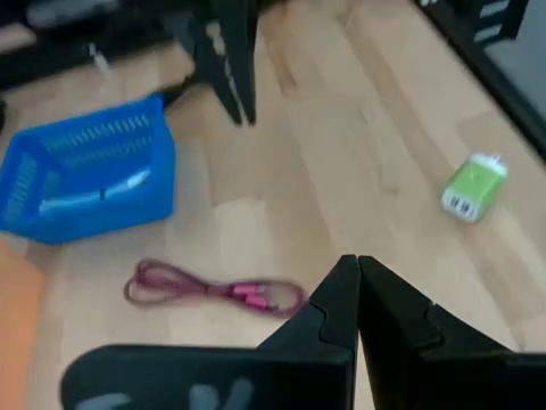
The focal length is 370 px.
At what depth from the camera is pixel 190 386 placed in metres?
0.037

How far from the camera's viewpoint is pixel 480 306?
0.243 meters

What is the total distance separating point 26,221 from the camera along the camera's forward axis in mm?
328

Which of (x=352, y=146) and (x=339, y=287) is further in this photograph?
(x=352, y=146)

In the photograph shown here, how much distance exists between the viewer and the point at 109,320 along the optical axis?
0.315 metres

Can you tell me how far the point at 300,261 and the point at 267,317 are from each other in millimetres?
51

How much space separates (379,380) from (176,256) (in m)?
0.276

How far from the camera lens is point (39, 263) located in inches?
14.47

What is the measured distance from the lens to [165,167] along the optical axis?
348 millimetres

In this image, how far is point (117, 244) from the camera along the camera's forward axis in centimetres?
35.7

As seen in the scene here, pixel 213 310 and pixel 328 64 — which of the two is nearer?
pixel 213 310

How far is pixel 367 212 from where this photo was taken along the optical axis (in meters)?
0.305

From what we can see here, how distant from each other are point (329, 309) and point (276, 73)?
40.2 cm

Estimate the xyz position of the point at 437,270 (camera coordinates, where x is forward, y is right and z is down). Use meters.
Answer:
(0.265, 0.124, 0.049)

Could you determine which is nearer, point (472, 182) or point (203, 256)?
point (472, 182)

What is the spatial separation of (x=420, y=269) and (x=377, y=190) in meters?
0.079

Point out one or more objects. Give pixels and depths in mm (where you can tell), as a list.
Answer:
- green block [471,187]: 259 mm
- blue bin [82,171]: 415 mm
- dark red looped cord [218,289]

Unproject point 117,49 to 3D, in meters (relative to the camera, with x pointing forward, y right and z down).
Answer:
(0.523, -0.208, -0.210)
